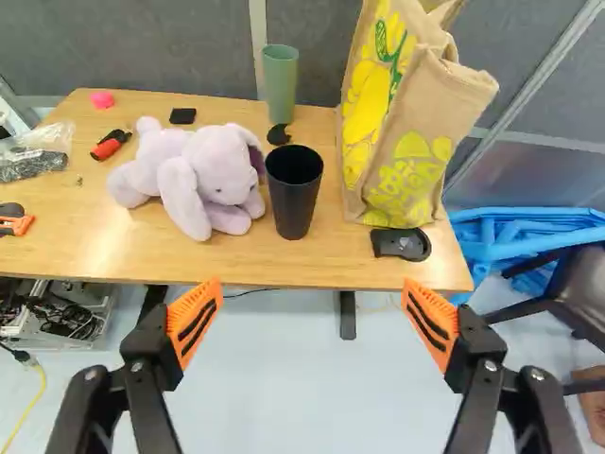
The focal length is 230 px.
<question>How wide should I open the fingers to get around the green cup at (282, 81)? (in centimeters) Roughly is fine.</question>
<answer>8 centimeters.</answer>
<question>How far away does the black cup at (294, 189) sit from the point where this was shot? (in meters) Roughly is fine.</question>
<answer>0.32 meters.</answer>
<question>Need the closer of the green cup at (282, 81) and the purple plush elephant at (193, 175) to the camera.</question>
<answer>The purple plush elephant.</answer>
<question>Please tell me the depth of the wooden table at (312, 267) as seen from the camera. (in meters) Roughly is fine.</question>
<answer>0.43 meters.</answer>
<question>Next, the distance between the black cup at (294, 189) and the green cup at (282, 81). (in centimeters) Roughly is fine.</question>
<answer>39 centimeters.</answer>
